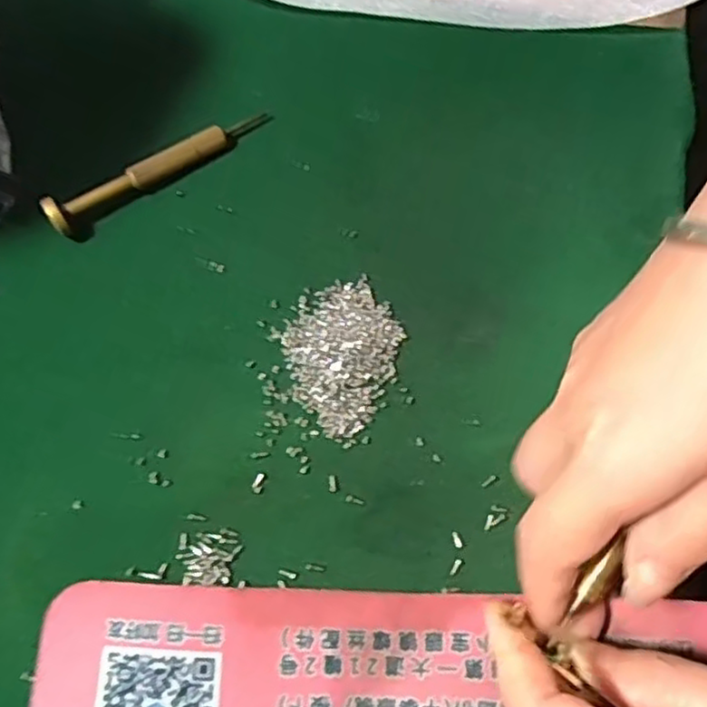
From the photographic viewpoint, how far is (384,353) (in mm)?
254

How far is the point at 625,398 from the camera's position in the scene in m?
0.164

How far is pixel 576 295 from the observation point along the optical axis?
0.261 m

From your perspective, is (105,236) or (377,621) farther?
(105,236)

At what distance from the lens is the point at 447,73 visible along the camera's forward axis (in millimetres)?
293

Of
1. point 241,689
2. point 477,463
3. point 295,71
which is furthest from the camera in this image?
point 295,71

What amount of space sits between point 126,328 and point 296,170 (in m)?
0.091

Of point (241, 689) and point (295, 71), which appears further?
point (295, 71)

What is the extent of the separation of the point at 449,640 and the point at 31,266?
20.4cm

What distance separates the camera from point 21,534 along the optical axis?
0.236 metres

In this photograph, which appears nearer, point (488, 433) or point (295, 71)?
point (488, 433)

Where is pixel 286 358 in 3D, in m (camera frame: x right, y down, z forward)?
(-0.025, 0.002, 0.254)

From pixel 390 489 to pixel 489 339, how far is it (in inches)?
2.64

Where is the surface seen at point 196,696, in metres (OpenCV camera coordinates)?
(-0.050, 0.108, 0.217)

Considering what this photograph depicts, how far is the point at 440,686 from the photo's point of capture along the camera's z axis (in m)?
0.221

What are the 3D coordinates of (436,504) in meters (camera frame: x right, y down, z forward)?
(0.029, 0.053, 0.240)

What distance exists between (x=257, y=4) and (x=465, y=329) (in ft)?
0.543

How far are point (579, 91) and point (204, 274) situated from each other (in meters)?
0.174

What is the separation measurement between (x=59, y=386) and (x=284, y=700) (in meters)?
0.134

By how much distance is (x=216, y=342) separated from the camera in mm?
255

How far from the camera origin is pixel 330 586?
232mm

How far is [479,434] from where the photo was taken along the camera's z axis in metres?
0.248

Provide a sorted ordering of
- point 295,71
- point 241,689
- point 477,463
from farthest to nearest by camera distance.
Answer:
1. point 295,71
2. point 477,463
3. point 241,689
